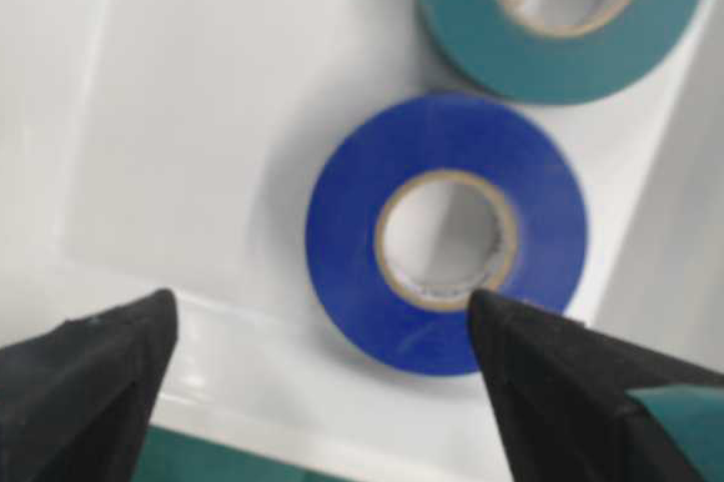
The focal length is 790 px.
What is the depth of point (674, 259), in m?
0.23
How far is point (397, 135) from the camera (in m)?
0.21
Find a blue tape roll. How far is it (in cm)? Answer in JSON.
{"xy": [456, 131], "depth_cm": 20.5}
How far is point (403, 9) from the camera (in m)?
0.21
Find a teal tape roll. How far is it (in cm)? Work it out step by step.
Pixel: (522, 63)
Endpoints: (438, 44), (673, 44)
Apparent size = 673 - 438 = 235 px
True size ≈ 5.8 cm
Distance = focal length * true size / apparent size = 790 * 5.8 / 235 = 19.5 cm
